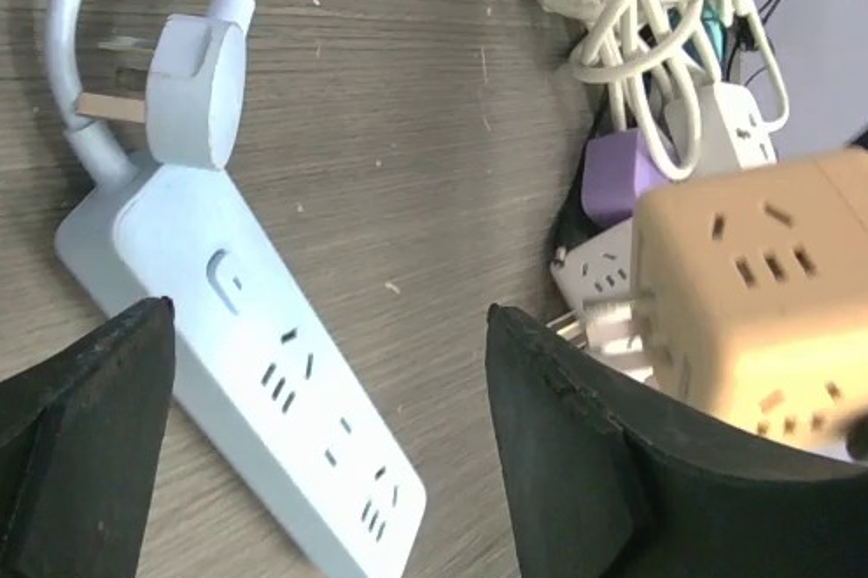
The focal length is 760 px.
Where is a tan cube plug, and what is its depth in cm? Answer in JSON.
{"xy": [812, 314], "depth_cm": 15.9}
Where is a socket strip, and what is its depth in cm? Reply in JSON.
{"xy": [158, 239], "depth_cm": 19.1}
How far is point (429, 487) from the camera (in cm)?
33.5
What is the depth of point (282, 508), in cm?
23.9
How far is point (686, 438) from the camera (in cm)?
8.1
